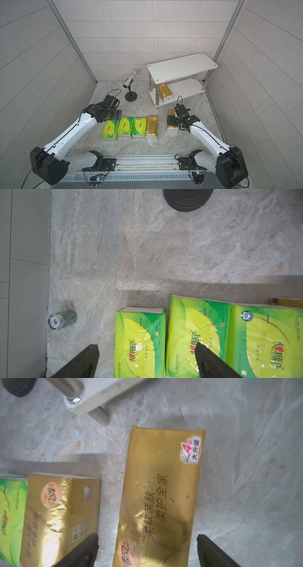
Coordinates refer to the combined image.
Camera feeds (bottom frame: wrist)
[request] How do I get my jaws over to the separate gold box at (160, 484)? Need all three directions. Answer in cm.
[reply] Head 1.2 cm to the right, 3.5 cm up and 2.8 cm forward.
